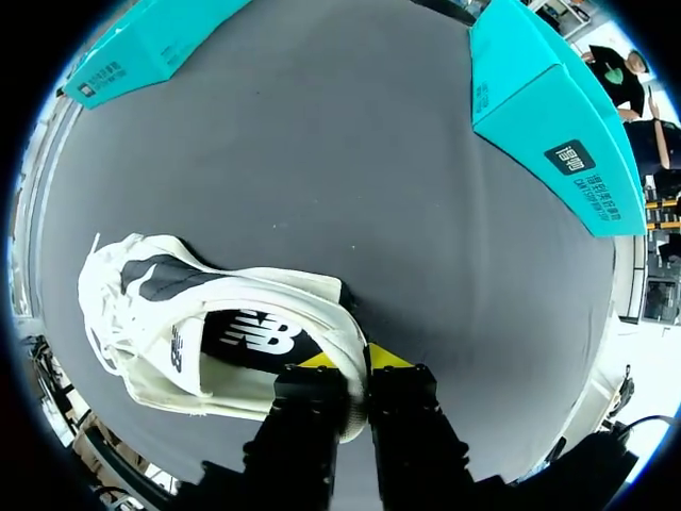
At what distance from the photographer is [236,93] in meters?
0.158

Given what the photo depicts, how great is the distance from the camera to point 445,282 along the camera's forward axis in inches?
7.59

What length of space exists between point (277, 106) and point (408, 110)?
5.07 inches

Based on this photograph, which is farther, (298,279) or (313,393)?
(298,279)

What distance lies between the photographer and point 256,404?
10.3 cm

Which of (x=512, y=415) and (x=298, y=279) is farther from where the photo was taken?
(x=512, y=415)

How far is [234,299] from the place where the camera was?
8.8 centimetres

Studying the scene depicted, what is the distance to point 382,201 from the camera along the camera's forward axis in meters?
0.182

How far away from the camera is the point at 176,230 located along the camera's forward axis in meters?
0.157

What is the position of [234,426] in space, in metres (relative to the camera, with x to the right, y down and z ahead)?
(-0.134, 0.180, 0.167)

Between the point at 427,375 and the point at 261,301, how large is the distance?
0.078 metres

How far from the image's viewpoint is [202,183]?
0.159 metres

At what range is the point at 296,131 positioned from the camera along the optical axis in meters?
0.170

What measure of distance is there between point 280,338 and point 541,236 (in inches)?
12.02

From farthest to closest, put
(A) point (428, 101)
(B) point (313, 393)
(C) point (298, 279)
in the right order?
(A) point (428, 101) > (C) point (298, 279) > (B) point (313, 393)

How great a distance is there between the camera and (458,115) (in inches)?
7.54

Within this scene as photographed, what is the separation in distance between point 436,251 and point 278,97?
214 mm

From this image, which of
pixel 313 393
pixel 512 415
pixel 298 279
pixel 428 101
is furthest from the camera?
pixel 512 415

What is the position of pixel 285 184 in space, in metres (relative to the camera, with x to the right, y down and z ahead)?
(-0.059, -0.064, 0.171)

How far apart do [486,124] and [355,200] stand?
16.9cm

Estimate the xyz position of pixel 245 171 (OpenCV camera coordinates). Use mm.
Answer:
(-97, -78, 165)

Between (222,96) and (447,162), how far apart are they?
0.809 feet

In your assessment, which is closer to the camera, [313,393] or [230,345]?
[313,393]
